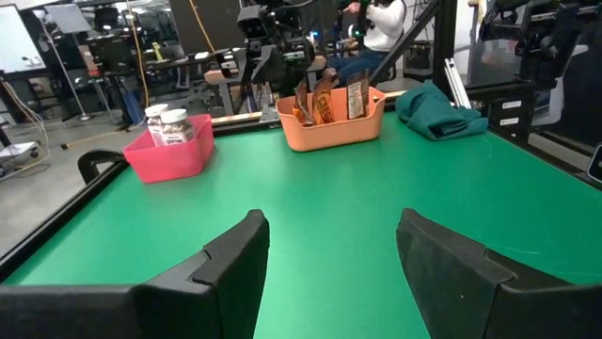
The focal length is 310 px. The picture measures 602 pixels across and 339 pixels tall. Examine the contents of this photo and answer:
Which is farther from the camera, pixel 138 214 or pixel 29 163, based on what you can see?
pixel 29 163

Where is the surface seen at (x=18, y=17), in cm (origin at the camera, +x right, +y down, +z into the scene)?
(-377.7, -204.5, 400.8)

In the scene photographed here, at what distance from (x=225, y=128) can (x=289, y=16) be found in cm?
30.6

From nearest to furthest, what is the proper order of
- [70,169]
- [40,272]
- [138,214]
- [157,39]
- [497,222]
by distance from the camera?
1. [497,222]
2. [40,272]
3. [138,214]
4. [70,169]
5. [157,39]

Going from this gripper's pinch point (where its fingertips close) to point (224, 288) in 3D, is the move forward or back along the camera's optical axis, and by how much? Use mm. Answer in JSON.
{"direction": "back", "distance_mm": 47}

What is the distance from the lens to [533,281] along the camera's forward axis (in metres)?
0.058

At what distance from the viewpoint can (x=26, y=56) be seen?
4.163 m

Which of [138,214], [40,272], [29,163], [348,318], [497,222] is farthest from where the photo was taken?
[29,163]

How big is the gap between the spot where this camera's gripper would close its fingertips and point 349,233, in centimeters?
25.4

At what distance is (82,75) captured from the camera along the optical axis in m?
4.440

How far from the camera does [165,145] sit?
578mm

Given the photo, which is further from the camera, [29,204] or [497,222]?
[29,204]

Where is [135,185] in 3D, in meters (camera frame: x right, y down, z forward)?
(-0.313, 0.024, 0.565)

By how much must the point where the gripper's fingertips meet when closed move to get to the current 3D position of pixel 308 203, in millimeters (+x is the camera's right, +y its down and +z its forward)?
(-3, 25, 315)

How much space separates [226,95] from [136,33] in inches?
113.23

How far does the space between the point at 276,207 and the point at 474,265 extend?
37.0 cm

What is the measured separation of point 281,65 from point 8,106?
5872mm

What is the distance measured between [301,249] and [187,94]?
527.8 cm

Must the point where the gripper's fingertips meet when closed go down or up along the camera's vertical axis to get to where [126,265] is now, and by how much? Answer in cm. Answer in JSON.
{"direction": "down", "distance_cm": 9.2}

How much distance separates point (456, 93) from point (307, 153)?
386 millimetres

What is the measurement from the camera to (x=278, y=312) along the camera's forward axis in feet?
0.888

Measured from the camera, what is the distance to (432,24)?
2.646ft

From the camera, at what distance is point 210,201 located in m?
0.471

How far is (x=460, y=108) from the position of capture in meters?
0.592

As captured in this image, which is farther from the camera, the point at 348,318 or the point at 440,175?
the point at 440,175

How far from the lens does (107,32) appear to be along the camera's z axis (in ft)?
13.904

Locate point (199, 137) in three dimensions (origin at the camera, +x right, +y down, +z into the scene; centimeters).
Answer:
(-19.8, -6.5, 57.9)
